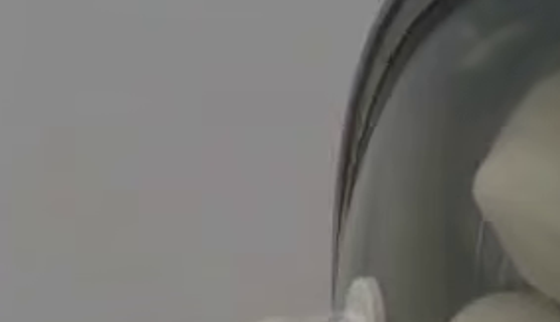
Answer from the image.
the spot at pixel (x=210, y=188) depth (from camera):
493 mm
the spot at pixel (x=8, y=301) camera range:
461 mm
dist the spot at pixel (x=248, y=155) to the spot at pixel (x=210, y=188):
38 mm
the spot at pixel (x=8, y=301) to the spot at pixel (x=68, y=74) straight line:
177 mm
